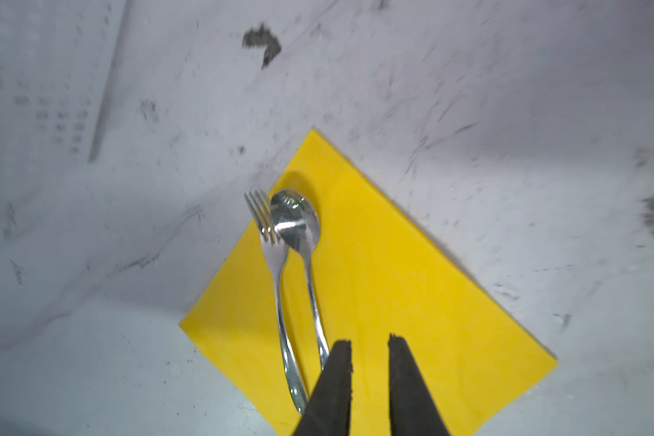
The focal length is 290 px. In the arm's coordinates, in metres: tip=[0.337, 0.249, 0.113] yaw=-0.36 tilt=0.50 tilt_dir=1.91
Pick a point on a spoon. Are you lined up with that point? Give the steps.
Spoon: at (295, 220)
Where the gripper would land: (413, 258)
Error right in the image ≈ -0.076 m
Error up in the image ≈ 0.022 m
Image right, in the arm's axes = (cos(yaw), sin(yaw)) = (cos(-0.36), sin(-0.36)) = (0.936, -0.352)
Image up, in the arm's axes = (-sin(yaw), cos(yaw)) = (0.352, 0.936)
Move = error right · image right + error up · image up = -0.076 · (0.936, -0.352) + 0.022 · (0.352, 0.936) = (-0.063, 0.047) m
Target = tip + move = (0.337, 0.249) + (-0.063, 0.047) = (0.274, 0.296) m
Distance to move = √((-0.063)² + 0.047²) = 0.079 m
Lined up (within 0.02 m)? 0.079 ≥ 0.02, so no
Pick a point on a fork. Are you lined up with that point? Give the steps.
Fork: at (275, 249)
Where the gripper would land: (413, 258)
Error right in the image ≈ -0.103 m
Error up in the image ≈ -0.004 m
Image right, in the arm's axes = (cos(yaw), sin(yaw)) = (cos(-0.36), sin(-0.36)) = (0.936, -0.352)
Image up, in the arm's axes = (-sin(yaw), cos(yaw)) = (0.352, 0.936)
Move = error right · image right + error up · image up = -0.103 · (0.936, -0.352) + (-0.004) · (0.352, 0.936) = (-0.098, 0.033) m
Target = tip + move = (0.337, 0.249) + (-0.098, 0.033) = (0.239, 0.282) m
Distance to move = √((-0.098)² + 0.033²) = 0.103 m
Lined up (within 0.02 m)? 0.103 ≥ 0.02, so no
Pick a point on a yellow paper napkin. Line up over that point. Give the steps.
Yellow paper napkin: at (389, 286)
Where the gripper would land: (413, 258)
Error right in the image ≈ -0.015 m
Error up in the image ≈ -0.020 m
Image right, in the arm's axes = (cos(yaw), sin(yaw)) = (cos(-0.36), sin(-0.36)) = (0.936, -0.352)
Image up, in the arm's axes = (-sin(yaw), cos(yaw)) = (0.352, 0.936)
Move = error right · image right + error up · image up = -0.015 · (0.936, -0.352) + (-0.020) · (0.352, 0.936) = (-0.021, -0.013) m
Target = tip + move = (0.337, 0.249) + (-0.021, -0.013) = (0.316, 0.236) m
Distance to move = √((-0.021)² + (-0.013)²) = 0.025 m
Lined up already (within 0.02 m)? 0.025 ≥ 0.02, so no
